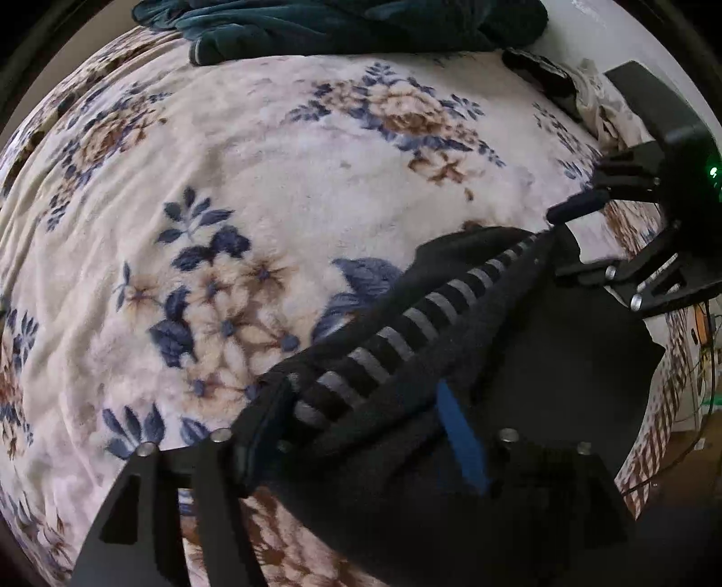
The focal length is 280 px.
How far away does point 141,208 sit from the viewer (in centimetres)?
17.0

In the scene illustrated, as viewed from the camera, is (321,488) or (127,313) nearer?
(321,488)

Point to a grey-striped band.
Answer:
[397,339]

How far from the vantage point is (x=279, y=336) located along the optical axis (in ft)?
0.545

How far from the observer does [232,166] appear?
195mm

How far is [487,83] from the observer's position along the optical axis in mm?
305

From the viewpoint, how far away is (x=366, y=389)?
0.114 m

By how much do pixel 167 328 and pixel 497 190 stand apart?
30.6 cm

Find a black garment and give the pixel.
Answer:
[563, 361]

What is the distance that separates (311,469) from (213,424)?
8.3cm

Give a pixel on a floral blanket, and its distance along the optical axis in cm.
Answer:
(270, 180), 19.7 cm

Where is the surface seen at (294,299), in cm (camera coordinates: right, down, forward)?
(-4.3, -0.4, 17.5)

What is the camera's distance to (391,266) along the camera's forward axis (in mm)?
194

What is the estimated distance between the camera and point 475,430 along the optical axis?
0.075 m

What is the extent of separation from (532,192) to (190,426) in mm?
373

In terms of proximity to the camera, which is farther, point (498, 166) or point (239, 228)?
point (498, 166)

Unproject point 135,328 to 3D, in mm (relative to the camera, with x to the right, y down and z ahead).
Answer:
(-160, 16, 146)

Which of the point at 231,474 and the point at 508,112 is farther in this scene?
the point at 508,112

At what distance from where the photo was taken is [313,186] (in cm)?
20.2

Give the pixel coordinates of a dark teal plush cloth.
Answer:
(339,27)

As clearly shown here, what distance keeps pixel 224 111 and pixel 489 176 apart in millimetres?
285
